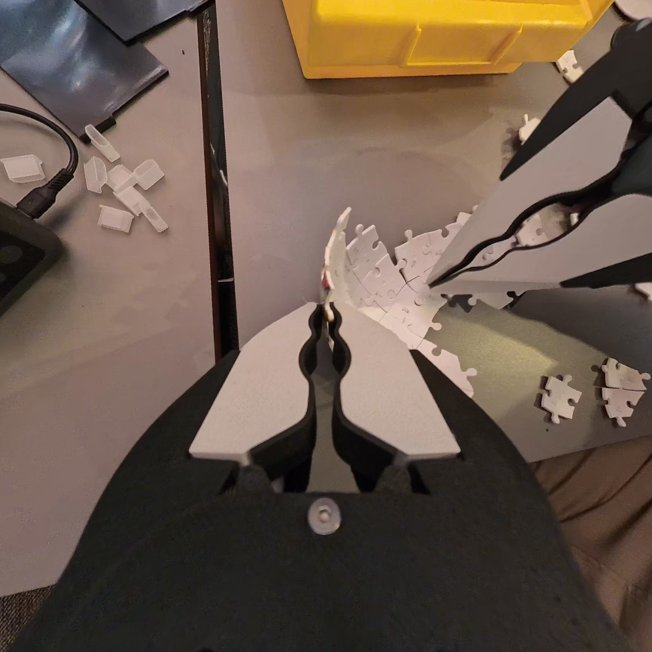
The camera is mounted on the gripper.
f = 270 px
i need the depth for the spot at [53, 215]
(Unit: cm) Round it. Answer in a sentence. The spot at [53, 215] has a depth from the camera of 16 cm.
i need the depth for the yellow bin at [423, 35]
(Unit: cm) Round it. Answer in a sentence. The yellow bin at [423, 35] has a depth from the camera of 16 cm.
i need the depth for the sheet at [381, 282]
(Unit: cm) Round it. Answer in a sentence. The sheet at [381, 282] has a depth from the camera of 18 cm.
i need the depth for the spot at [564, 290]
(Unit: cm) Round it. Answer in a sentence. The spot at [564, 290] has a depth from the camera of 22 cm.
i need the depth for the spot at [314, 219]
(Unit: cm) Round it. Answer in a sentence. The spot at [314, 219] has a depth from the camera of 18 cm.
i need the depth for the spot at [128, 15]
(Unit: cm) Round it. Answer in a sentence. The spot at [128, 15] has a depth from the camera of 18 cm.
